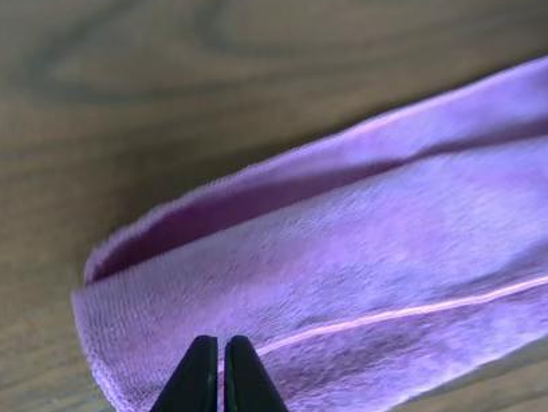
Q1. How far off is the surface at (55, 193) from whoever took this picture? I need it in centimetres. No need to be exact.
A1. 19 centimetres

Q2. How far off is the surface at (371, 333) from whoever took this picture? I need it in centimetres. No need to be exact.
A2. 20 centimetres

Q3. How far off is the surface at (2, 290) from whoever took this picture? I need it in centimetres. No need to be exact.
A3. 18 centimetres

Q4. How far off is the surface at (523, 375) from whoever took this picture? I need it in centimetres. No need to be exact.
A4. 22 centimetres

